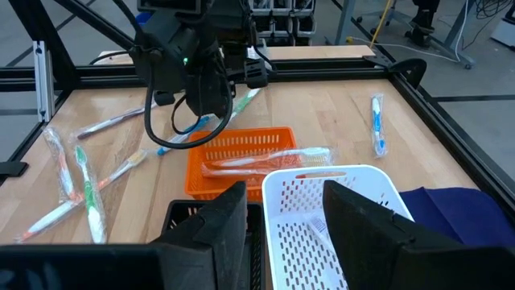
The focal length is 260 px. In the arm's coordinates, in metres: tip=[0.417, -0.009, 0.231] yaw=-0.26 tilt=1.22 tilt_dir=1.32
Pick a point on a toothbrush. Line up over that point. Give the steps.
Toothbrush: at (92, 196)
Going straight down, the gripper lands: below the picture
Error right in the picture: about -0.242 m
Error up in the picture: about 0.149 m
Picture right, in the arm's axes = (cos(yaw), sin(yaw)) = (cos(-0.26), sin(-0.26)) = (0.966, -0.257)
Picture up, in the arm's axes = (-sin(yaw), cos(yaw)) = (0.257, 0.966)
Move = error right * picture right + error up * picture up = -0.242 * (0.966, -0.257) + 0.149 * (0.257, 0.966) = (-0.195, 0.206) m
New position = tip + move = (0.417, -0.009) + (-0.195, 0.206) = (0.222, 0.197) m
Distance to move = sqrt((-0.195)^2 + 0.206^2) = 0.284 m
Lined up before moving (within 0.02 m)? 0.284 >= 0.02, so no
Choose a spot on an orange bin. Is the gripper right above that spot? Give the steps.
Orange bin: at (245, 142)
Going straight down, the gripper lands: below the picture
Error right in the picture: about -0.033 m
Error up in the picture: about 0.237 m
Picture right, in the arm's axes = (cos(yaw), sin(yaw)) = (cos(-0.26), sin(-0.26)) = (0.966, -0.257)
Picture up, in the arm's axes = (-sin(yaw), cos(yaw)) = (0.257, 0.966)
Move = error right * picture right + error up * picture up = -0.033 * (0.966, -0.257) + 0.237 * (0.257, 0.966) = (0.029, 0.237) m
New position = tip + move = (0.417, -0.009) + (0.029, 0.237) = (0.446, 0.228) m
Distance to move = sqrt(0.029^2 + 0.237^2) = 0.239 m
Lined up (within 0.02 m)? 0.239 >= 0.02, so no
